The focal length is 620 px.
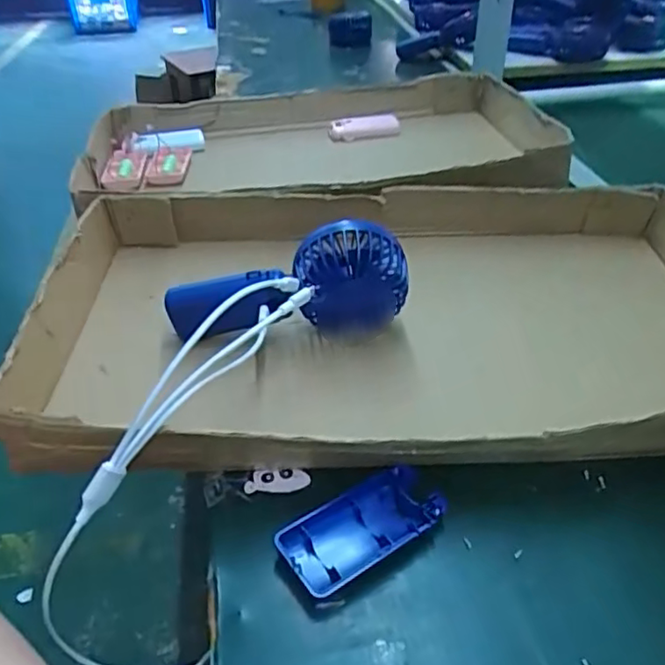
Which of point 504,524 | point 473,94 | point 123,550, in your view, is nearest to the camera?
point 504,524

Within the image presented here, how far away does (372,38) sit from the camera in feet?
4.118

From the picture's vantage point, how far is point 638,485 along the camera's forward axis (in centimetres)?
37.8

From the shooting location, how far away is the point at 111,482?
337mm

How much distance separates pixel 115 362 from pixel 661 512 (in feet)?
1.628

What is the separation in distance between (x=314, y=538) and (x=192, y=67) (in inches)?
73.36

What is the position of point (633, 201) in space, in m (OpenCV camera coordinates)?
(0.279, -0.121, 0.570)

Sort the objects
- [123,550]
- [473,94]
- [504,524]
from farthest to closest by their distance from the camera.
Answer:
[123,550] > [473,94] > [504,524]

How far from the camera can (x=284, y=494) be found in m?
0.384

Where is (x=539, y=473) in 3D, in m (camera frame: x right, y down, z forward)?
(0.129, 0.088, 0.383)

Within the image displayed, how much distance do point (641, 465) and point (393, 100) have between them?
0.632m

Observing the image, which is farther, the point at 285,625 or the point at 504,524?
the point at 504,524

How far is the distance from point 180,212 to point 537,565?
1.357ft

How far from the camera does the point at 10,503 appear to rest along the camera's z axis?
49.72 inches

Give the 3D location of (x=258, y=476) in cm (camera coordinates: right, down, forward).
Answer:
(-4.7, 9.1, 38.8)

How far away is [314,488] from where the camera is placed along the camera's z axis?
15.13 inches

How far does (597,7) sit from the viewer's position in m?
1.042

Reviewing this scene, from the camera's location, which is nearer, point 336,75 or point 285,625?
point 285,625

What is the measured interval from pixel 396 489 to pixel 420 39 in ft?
3.302

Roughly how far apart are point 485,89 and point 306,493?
26.51 inches

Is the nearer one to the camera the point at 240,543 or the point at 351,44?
the point at 240,543

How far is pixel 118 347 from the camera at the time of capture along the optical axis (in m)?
0.609

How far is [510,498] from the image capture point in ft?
1.209
